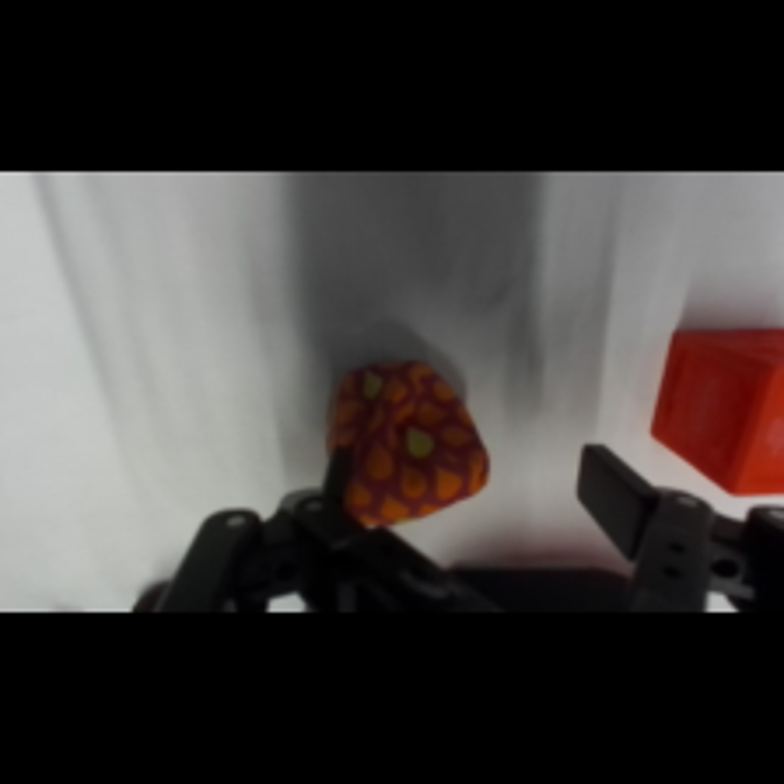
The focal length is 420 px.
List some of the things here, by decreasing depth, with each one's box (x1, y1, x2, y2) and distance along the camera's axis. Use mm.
red plastic box: [651, 329, 784, 497]; 174 mm
orange patterned bean bag: [329, 364, 490, 525]; 158 mm

